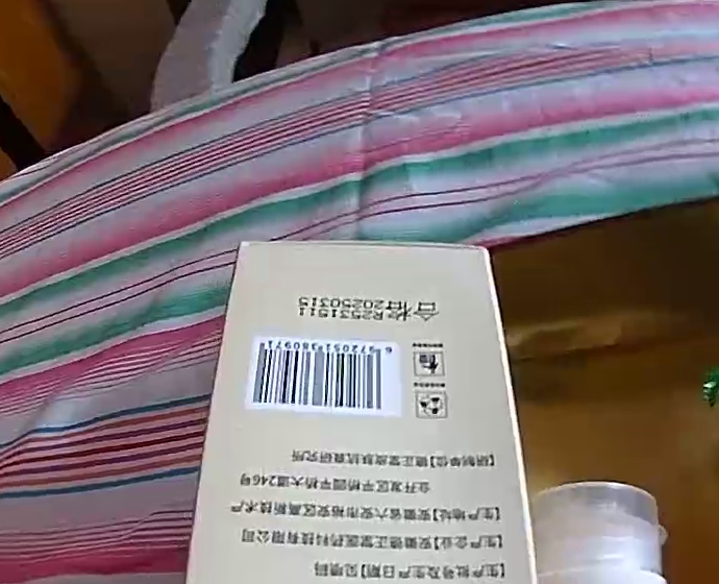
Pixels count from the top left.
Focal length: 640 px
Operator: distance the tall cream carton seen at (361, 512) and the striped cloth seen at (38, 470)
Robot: Roughly 21.3 centimetres.
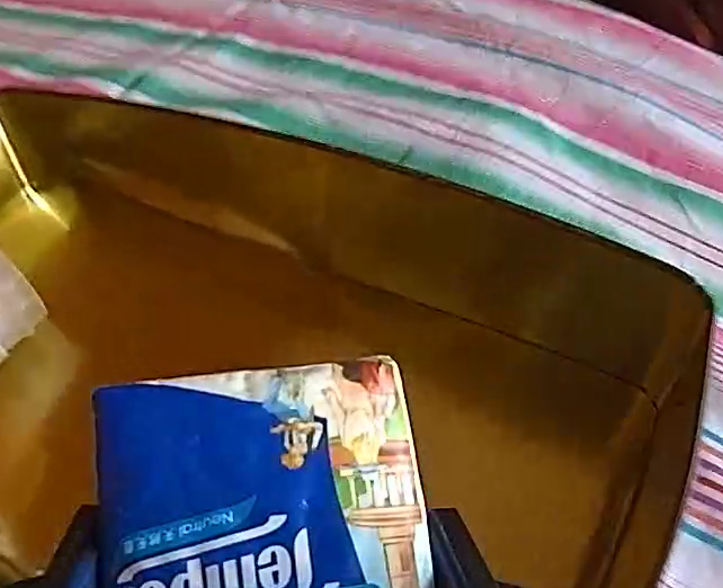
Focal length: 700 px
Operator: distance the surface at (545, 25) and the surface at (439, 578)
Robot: Roughly 31.2 centimetres.
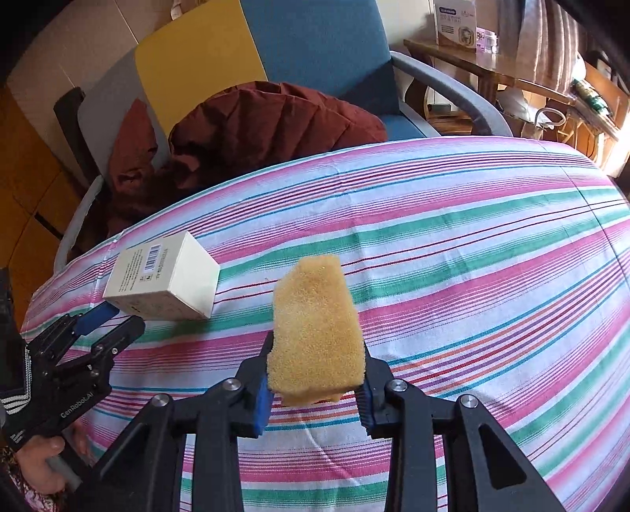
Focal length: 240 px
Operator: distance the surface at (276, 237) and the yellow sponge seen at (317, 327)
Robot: Roughly 12.6 centimetres.
